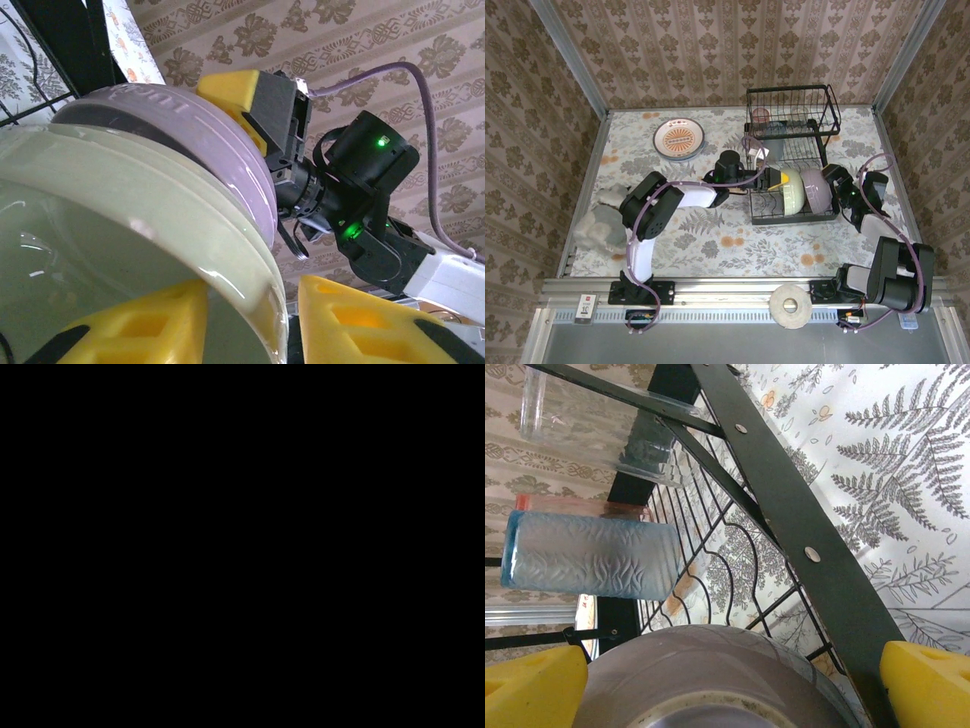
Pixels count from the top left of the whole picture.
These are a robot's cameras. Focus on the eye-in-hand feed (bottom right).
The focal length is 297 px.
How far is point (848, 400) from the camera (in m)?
0.181
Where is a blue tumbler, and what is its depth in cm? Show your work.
Pixel: (590, 553)
Opposite edges: (590, 594), (597, 516)
Size in the image = √((597 − 590)² + (594 − 516)²) = 78 px
Actual size ≈ 7.2 cm
Distance = focal length × actual size ÷ size in the image = 297 × 7.2 ÷ 78 = 27.4 cm
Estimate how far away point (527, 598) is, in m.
0.837
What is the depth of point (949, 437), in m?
0.134
